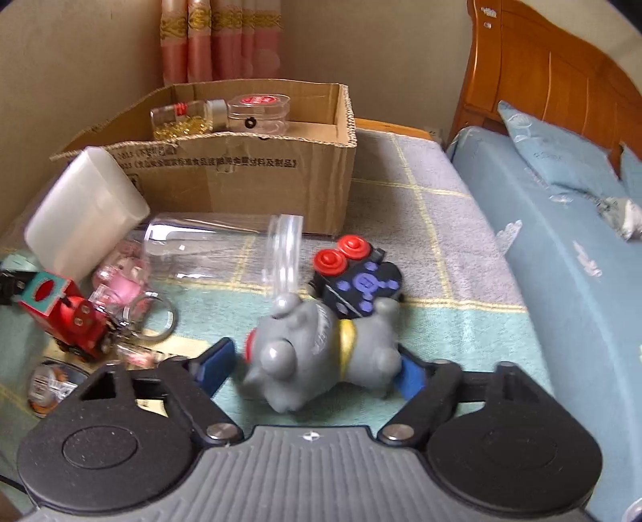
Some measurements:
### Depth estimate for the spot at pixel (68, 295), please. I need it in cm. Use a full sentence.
The spot at pixel (68, 295) sits 12.1 cm from the camera.

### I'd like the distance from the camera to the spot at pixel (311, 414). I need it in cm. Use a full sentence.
Relative to the camera, the spot at pixel (311, 414) sits at a depth of 13.8 cm.

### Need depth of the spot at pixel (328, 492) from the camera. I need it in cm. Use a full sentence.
From the viewpoint of this photo, the spot at pixel (328, 492) is 4.1 cm away.

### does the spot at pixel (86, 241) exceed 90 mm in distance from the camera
yes

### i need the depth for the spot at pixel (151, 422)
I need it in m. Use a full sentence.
The camera is separated from the spot at pixel (151, 422) by 0.054 m.

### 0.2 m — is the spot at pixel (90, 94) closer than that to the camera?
no

